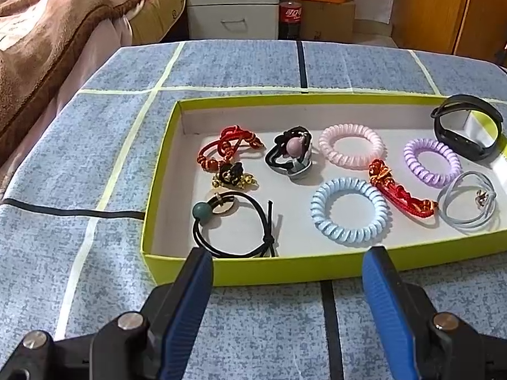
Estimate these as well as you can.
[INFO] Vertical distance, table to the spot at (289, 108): 1.9 cm.
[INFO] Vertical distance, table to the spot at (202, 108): 2.2 cm.
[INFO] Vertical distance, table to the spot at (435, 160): 0.0 cm.
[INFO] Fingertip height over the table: 6.5 cm.
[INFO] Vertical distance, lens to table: 18.0 cm.
